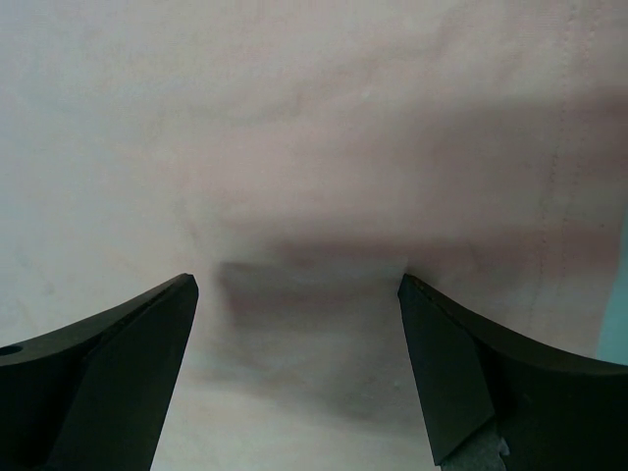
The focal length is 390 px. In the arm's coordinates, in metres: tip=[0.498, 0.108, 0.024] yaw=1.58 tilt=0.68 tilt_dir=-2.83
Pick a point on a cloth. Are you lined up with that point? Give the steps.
Cloth: pixel (295, 152)
Where the gripper would land if lowered vertically: (304, 276)
Error right in the picture ≈ -0.004 m
Error up in the picture ≈ 0.049 m
Picture right, in the arm's axes = (cos(yaw), sin(yaw)) = (cos(1.58), sin(1.58)) = (-0.009, 1.000)
Picture up, in the arm's axes = (-sin(yaw), cos(yaw)) = (-1.000, -0.009)
Move = error right × picture right + error up × picture up = -0.004 × (-0.009, 1.000) + 0.049 × (-1.000, -0.009) = (-0.049, -0.004) m
New position = tip + move = (0.498, 0.108) + (-0.049, -0.004) = (0.449, 0.104) m
Distance to move = √((-0.049)² + (-0.004)²) = 0.049 m
Lined up (within 0.02 m)? 0.049 ≥ 0.02, so no
